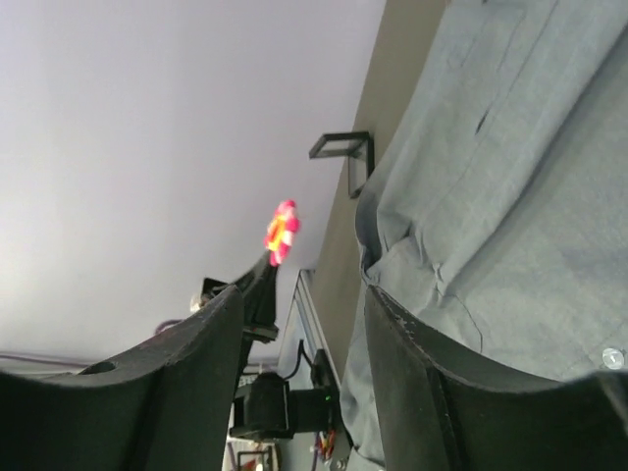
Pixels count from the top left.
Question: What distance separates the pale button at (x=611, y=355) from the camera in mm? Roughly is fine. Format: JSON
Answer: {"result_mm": 211}

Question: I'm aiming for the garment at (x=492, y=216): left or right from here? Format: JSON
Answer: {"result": "right"}

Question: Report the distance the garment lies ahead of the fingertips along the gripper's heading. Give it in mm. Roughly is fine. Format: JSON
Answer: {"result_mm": 114}

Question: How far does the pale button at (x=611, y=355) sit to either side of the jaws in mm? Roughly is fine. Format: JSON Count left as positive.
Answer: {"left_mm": -169}

